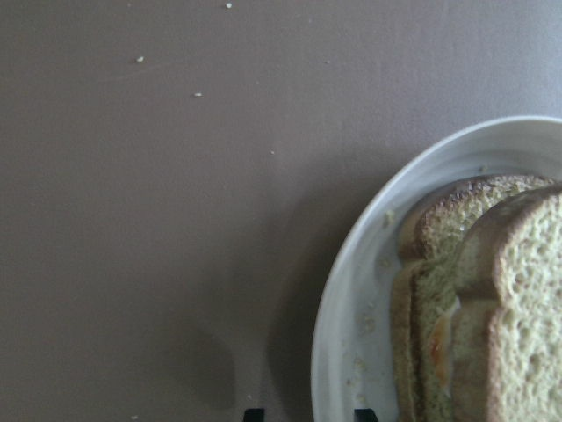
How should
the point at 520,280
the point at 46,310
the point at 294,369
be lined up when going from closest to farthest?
1. the point at 520,280
2. the point at 46,310
3. the point at 294,369

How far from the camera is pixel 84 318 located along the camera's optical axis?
15.5 cm

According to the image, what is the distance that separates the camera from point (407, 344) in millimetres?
164

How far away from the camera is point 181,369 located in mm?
163

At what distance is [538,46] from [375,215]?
0.13 m

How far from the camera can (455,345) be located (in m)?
0.14

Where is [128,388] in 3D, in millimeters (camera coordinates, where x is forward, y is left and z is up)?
(159, 60, -68)

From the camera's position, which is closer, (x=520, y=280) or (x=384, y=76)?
(x=520, y=280)

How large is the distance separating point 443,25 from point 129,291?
0.595 ft

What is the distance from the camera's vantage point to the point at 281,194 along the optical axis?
6.77 inches

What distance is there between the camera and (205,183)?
0.17m

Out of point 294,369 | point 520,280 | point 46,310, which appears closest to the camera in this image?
point 520,280

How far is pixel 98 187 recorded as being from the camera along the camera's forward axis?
0.510 feet

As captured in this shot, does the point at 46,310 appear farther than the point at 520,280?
Yes

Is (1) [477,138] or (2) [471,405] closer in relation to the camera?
(2) [471,405]

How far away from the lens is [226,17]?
166 mm

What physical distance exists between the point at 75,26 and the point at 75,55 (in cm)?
1.1

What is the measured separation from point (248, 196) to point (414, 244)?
0.07 meters

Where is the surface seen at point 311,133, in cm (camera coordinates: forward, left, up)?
(17.5, -1.3, 3.4)

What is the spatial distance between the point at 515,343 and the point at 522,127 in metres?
0.09

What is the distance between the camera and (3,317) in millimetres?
148

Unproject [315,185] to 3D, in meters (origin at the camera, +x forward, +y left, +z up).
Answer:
(0.175, -0.015, 0.012)

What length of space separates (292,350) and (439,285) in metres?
0.07
